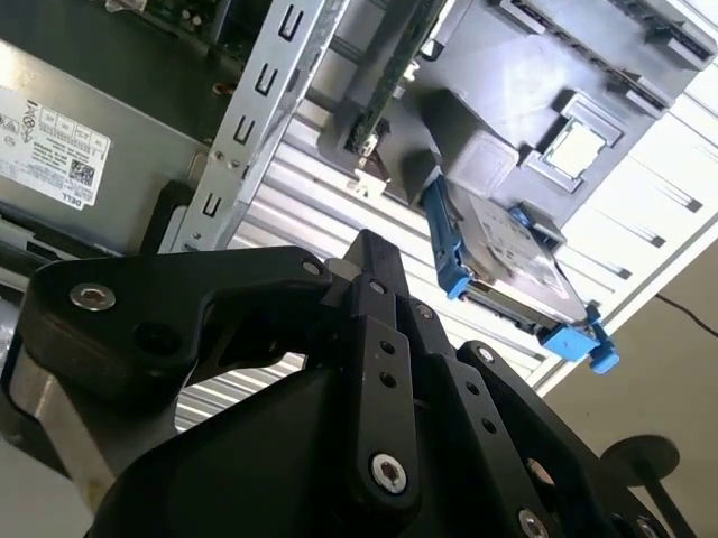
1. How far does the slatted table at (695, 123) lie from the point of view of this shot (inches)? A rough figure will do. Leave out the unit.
13
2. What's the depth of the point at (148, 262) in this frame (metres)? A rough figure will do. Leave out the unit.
0.09
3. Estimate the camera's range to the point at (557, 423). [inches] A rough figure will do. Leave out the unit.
4
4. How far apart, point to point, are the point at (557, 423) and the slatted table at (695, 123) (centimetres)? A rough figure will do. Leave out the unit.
36
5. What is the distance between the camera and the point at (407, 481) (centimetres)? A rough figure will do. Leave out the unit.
6
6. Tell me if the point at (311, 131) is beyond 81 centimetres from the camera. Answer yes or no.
No
